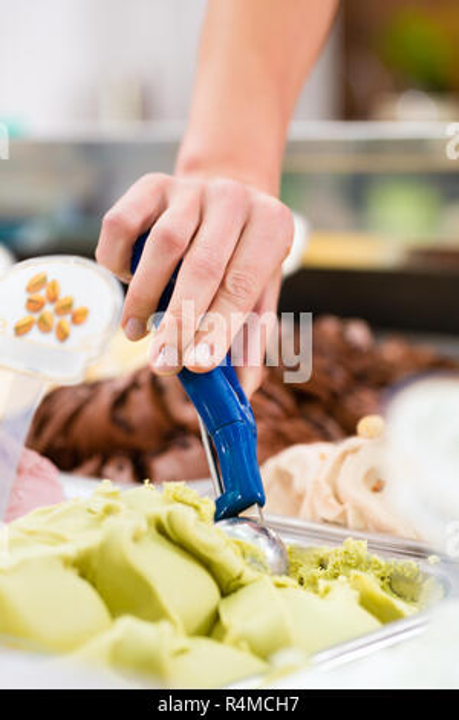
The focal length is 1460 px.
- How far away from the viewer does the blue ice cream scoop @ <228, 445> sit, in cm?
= 69.8
